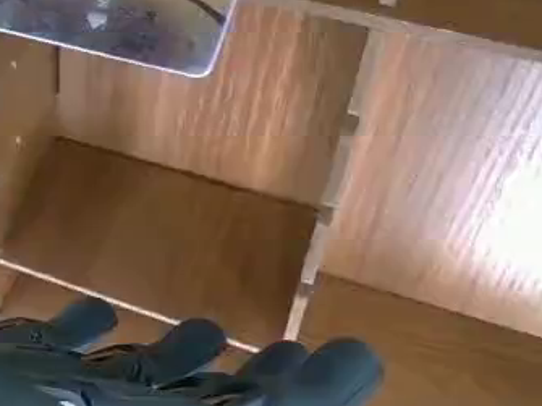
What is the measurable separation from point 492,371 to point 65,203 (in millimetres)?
156

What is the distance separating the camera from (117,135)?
24.1 cm

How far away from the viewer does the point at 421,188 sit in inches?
9.01

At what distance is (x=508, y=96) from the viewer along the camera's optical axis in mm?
201

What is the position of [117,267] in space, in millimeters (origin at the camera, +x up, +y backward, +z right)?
(-21, -224, -50)

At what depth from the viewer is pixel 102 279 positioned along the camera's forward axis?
221 mm

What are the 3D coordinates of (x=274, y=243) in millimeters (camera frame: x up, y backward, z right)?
(-13, -236, 0)

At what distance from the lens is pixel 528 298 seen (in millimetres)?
250

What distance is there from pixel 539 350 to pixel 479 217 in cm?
5.9

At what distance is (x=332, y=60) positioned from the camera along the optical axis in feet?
0.671

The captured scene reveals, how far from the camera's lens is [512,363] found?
0.253 m

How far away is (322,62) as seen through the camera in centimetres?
20.6

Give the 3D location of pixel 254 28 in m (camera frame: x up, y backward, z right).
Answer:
(0.050, -0.202, -0.005)

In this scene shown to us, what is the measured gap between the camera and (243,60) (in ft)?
0.690

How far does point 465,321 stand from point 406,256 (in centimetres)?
3.4

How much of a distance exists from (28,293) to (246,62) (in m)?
0.106

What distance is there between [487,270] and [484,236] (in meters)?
0.015

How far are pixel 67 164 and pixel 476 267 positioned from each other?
0.145 metres
